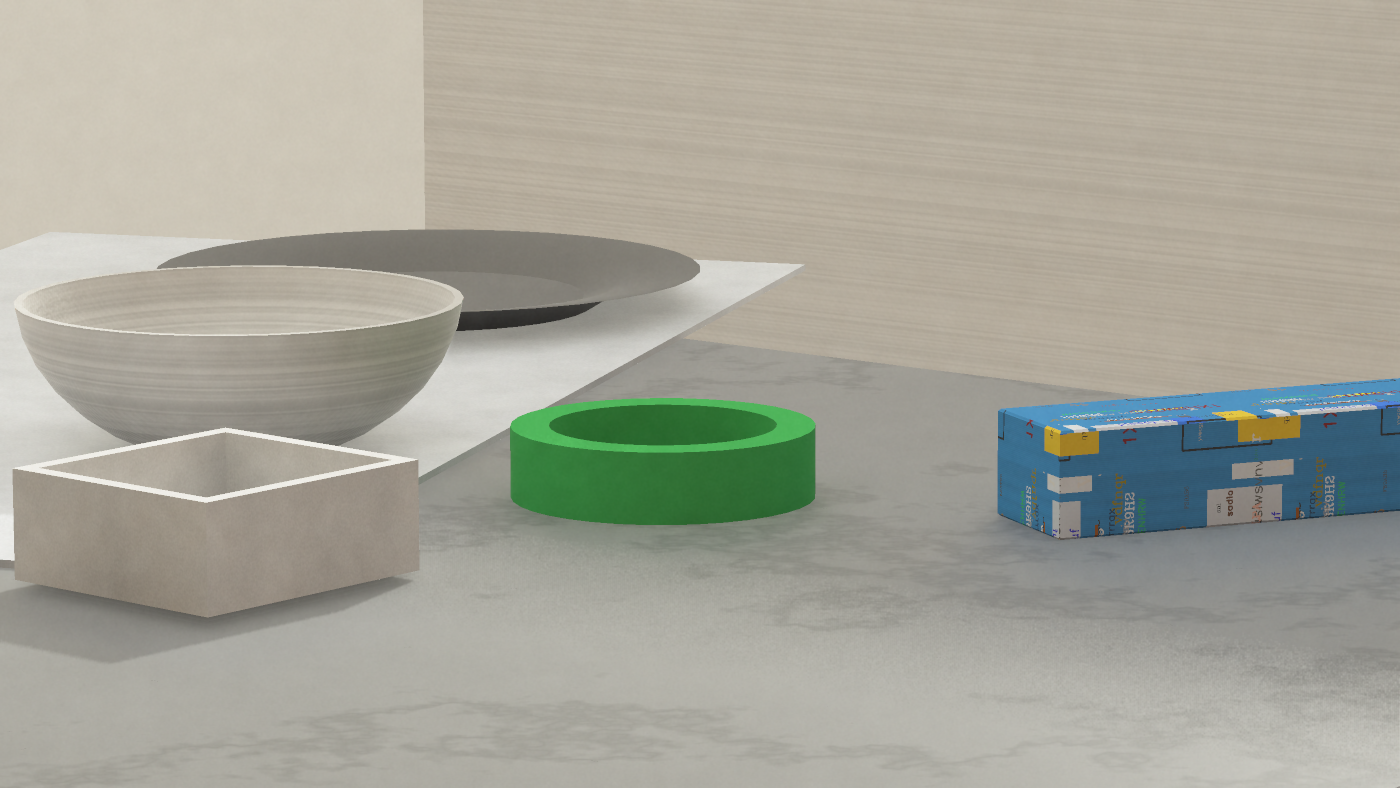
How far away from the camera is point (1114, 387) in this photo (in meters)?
2.478

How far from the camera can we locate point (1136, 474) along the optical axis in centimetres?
187.9

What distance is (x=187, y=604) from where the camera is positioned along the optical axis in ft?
5.747

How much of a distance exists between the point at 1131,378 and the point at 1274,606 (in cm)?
70.3

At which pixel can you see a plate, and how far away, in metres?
(479, 267), 2.389 metres

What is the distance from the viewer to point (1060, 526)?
1872 millimetres

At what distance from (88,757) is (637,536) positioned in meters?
0.336

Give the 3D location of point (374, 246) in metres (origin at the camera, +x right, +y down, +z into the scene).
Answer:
(-0.134, -0.061, 2.406)

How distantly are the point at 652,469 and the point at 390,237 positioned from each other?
543 mm

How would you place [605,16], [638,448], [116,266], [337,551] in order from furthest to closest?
[605,16]
[116,266]
[638,448]
[337,551]

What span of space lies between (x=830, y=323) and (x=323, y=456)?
0.761 metres

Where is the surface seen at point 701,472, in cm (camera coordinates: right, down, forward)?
(0.0, 2.5, 189.7)

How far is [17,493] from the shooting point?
1795 mm

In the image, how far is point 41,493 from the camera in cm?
178.8

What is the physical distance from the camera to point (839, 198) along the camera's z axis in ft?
8.379

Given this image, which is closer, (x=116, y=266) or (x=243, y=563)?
(x=243, y=563)

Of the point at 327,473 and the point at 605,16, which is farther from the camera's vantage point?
the point at 605,16

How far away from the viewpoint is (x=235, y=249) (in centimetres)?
238.3
